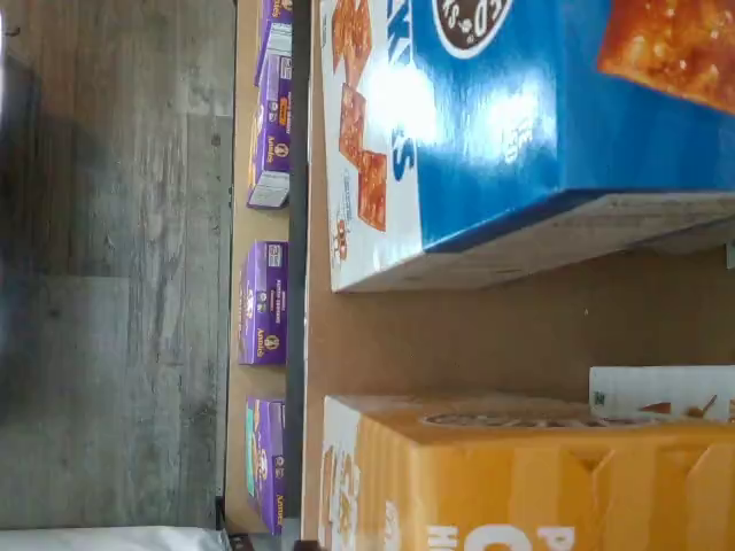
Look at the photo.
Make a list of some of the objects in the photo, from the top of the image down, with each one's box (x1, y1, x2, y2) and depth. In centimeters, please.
1. blue cracker box: [320, 0, 735, 290]; 16.7 cm
2. purple box: [254, 0, 293, 86]; 84.0 cm
3. purple box: [248, 54, 292, 208]; 84.7 cm
4. purple box: [239, 241, 288, 364]; 76.9 cm
5. white box: [589, 366, 735, 422]; 29.5 cm
6. purple box: [245, 397, 286, 535]; 77.5 cm

